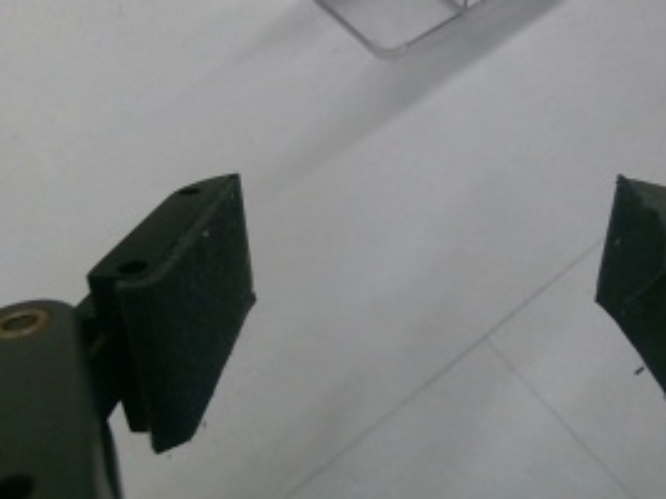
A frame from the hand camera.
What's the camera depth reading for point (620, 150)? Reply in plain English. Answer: Around 18.3 cm.
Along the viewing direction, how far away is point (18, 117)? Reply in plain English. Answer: 22.1 cm or so.
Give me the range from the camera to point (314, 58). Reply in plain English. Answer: I'd say 22.1 cm.
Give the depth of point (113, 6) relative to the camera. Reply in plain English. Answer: Estimated at 24.9 cm.
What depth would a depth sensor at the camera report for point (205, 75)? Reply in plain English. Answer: Around 22.2 cm.
